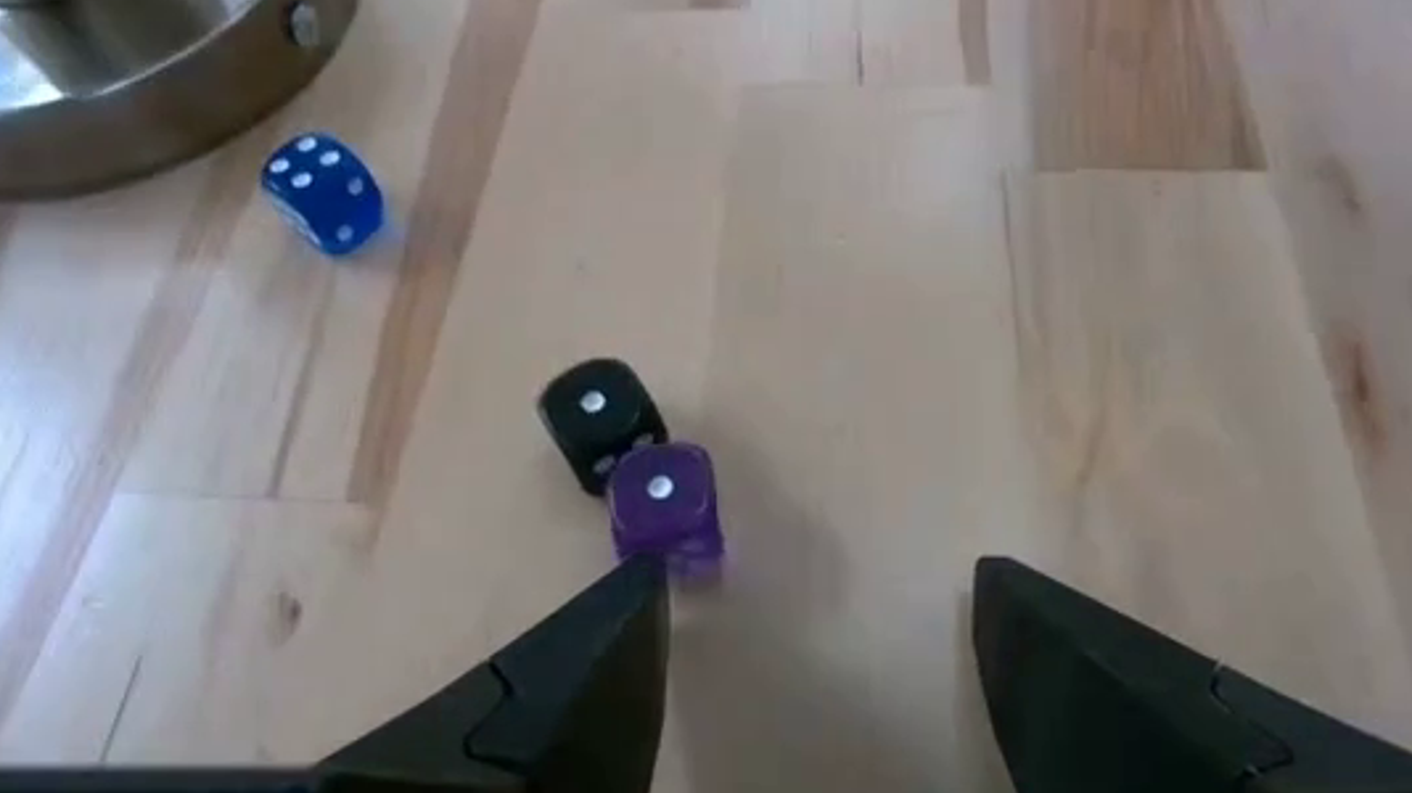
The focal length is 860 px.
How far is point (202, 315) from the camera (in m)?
0.134
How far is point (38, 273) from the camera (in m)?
0.141
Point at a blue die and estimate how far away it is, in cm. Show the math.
Pixel: (323, 194)
Edges: (280, 145), (371, 236)
Size in the image = √((371 - 280)² + (236 - 145)²) = 129 px
Physical size ≈ 2.0 cm
Depth = focal length × physical size / size in the image = 860 × 2.0 / 129 = 13.3 cm
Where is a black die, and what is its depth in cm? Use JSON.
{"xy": [596, 421], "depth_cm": 11.0}
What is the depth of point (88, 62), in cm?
14.5
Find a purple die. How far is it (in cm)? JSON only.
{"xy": [667, 508], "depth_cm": 10.4}
